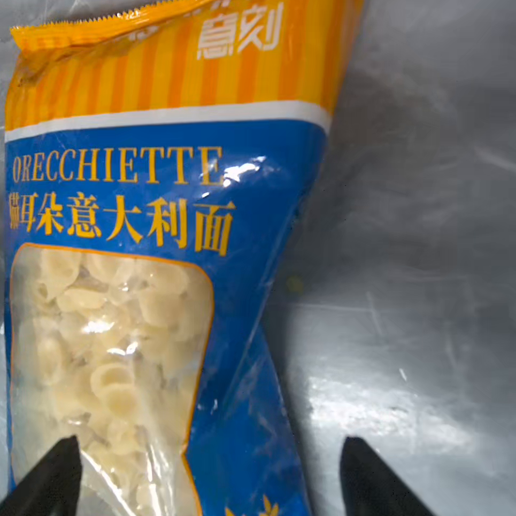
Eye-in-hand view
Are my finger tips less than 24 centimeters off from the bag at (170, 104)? Yes.
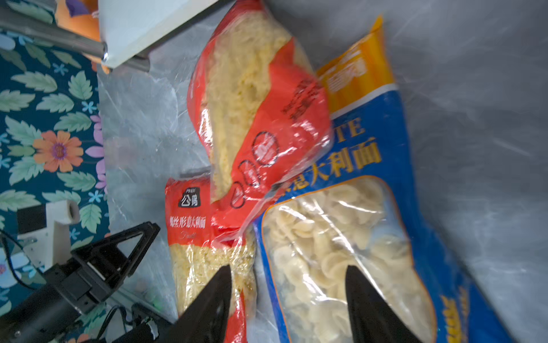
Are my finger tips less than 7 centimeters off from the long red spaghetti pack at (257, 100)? No.
